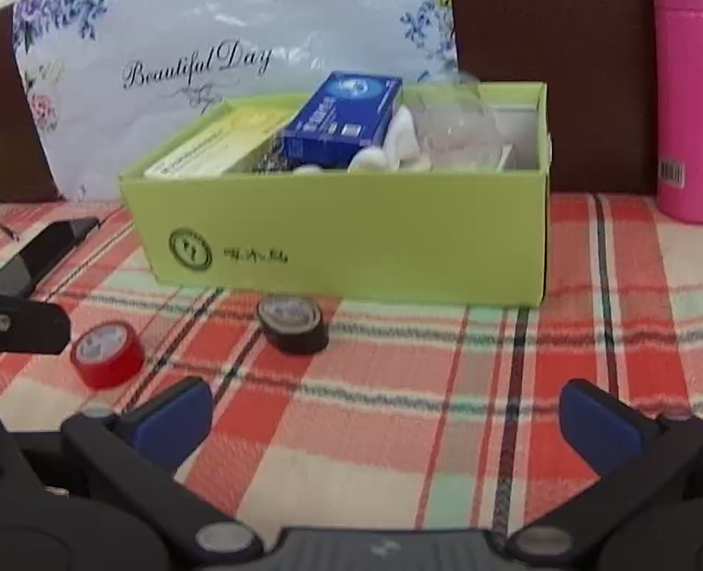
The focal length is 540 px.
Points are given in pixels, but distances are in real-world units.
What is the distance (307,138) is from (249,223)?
63 mm

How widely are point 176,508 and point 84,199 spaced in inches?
24.60

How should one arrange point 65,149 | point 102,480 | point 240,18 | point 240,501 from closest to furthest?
1. point 102,480
2. point 240,501
3. point 240,18
4. point 65,149

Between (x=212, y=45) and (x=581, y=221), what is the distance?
13.61 inches

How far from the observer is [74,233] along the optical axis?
48.2 centimetres

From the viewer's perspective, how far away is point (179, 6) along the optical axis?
431 mm

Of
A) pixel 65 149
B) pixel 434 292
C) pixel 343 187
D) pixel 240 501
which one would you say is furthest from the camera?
pixel 65 149

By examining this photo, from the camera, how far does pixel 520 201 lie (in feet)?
0.874

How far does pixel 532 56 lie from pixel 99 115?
1.426ft

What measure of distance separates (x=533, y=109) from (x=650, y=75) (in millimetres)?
102

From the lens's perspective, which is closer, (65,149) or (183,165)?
(183,165)

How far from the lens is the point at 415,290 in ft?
1.066

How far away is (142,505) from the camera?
6.5cm

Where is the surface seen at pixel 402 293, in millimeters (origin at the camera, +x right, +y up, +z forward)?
(31, -5, 329)

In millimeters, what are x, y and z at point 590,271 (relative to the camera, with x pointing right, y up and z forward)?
(151, 8, 322)

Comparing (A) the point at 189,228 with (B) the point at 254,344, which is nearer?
(B) the point at 254,344

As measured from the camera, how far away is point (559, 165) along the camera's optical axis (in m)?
0.417

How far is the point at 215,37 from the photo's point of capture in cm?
43.8

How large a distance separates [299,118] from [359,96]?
0.171 feet

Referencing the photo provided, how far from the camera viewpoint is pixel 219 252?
1.169 ft

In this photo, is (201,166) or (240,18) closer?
(201,166)

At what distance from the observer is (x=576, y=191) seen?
422 mm

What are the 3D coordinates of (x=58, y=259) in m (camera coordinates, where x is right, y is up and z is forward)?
(-0.270, 0.020, 0.449)
